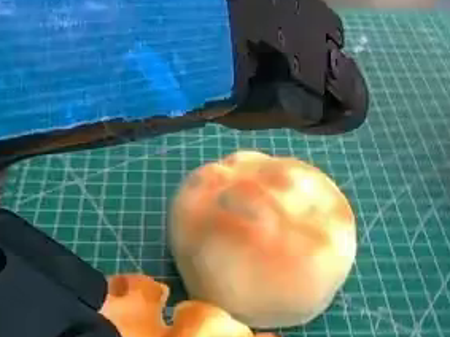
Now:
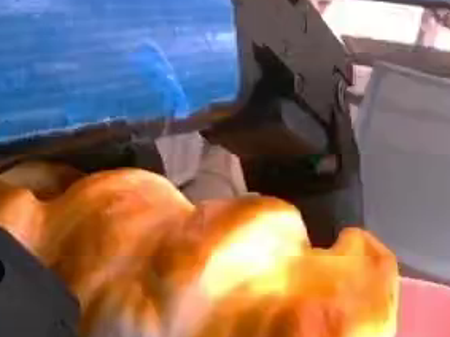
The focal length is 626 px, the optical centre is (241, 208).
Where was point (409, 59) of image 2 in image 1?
out of view
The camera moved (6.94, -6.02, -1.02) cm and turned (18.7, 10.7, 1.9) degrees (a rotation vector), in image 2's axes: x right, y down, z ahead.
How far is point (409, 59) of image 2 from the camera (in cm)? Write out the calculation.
Match in image 1: out of view, so can't triangulate
Estimated depth ~ 110.0 cm
